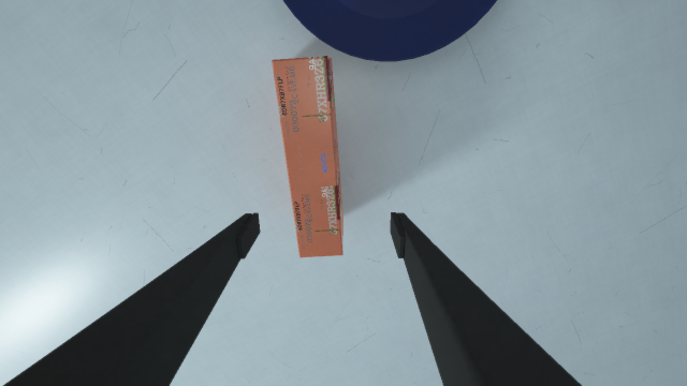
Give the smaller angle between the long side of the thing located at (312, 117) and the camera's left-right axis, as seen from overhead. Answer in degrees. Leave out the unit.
86
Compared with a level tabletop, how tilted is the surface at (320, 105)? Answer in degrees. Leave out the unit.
0
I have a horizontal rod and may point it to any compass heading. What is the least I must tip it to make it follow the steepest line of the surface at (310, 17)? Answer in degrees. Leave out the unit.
22
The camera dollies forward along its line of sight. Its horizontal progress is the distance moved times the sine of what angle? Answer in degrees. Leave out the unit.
22
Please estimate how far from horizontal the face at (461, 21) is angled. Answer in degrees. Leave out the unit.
22
